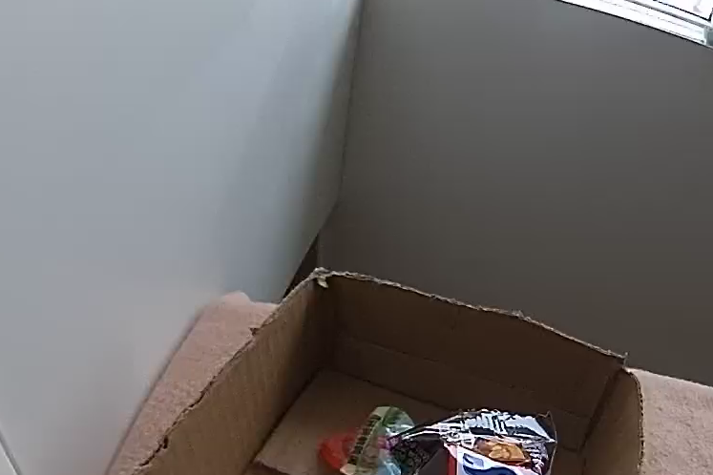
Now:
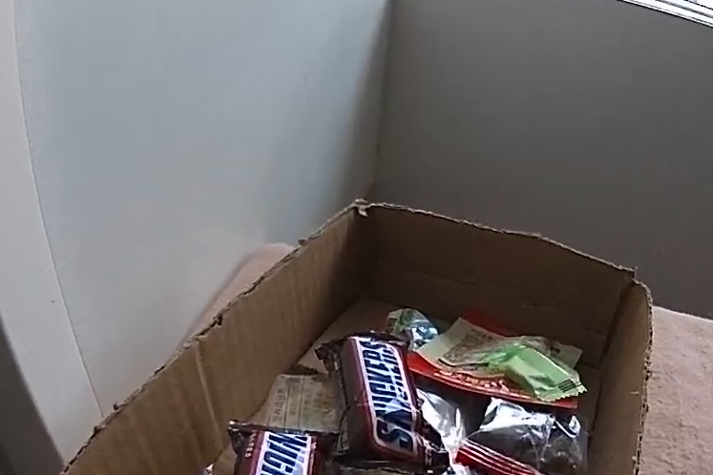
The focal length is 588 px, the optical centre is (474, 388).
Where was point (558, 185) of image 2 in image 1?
[530, 205]
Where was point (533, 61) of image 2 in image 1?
[508, 75]
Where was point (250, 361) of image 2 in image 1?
[202, 474]
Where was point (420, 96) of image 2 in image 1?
[387, 110]
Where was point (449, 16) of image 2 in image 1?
[420, 25]
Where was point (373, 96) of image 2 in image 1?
[338, 111]
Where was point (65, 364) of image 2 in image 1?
out of view
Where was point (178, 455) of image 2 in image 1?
out of view
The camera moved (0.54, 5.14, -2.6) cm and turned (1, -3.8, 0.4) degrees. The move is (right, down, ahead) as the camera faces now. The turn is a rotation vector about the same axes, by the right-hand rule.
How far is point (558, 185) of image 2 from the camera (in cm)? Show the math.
In image 1: (530, 205)
Lens distortion: too large to triangulate
Depth ≈ 77.2 cm
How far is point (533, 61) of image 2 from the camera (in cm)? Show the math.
In image 1: (508, 75)
Lens distortion: too large to triangulate
Depth ≈ 66.5 cm
